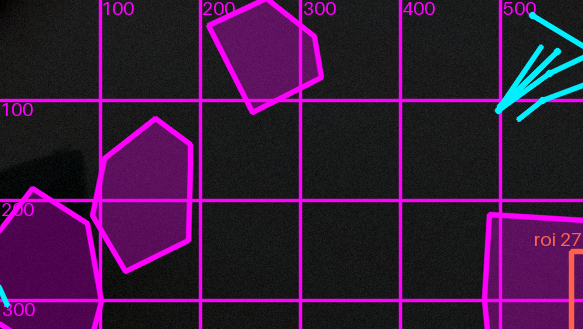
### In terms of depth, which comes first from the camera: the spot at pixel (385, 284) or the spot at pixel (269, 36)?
the spot at pixel (385, 284)

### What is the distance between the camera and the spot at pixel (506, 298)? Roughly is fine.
4 inches

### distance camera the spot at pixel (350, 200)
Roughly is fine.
4 inches

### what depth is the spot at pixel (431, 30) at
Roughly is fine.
5 inches

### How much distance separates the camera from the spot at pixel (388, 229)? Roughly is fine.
4 inches

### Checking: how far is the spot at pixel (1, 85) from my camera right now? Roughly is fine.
5 inches

